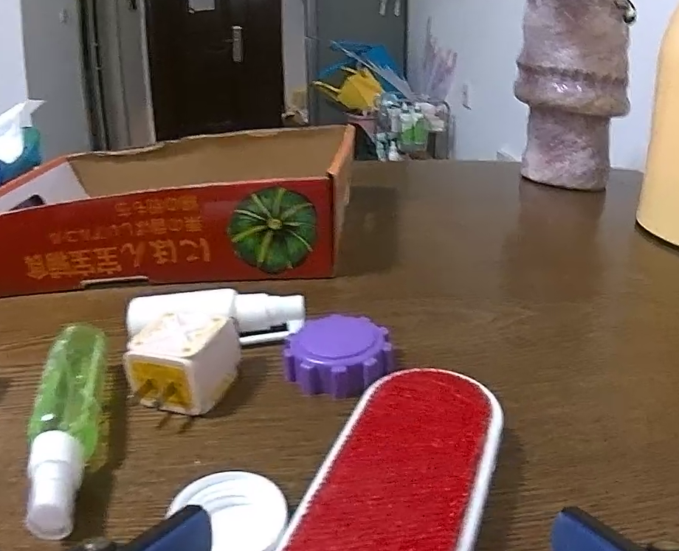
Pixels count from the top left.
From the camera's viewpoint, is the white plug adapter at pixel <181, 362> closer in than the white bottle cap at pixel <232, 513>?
No

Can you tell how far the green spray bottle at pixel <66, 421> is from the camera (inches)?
Around 7.9 in

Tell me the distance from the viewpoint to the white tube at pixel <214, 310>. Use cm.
Around 28.3 cm

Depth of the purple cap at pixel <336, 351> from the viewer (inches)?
Around 10.1 in

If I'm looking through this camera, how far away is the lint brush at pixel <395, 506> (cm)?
Around 15.2 cm

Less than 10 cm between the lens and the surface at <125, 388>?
No

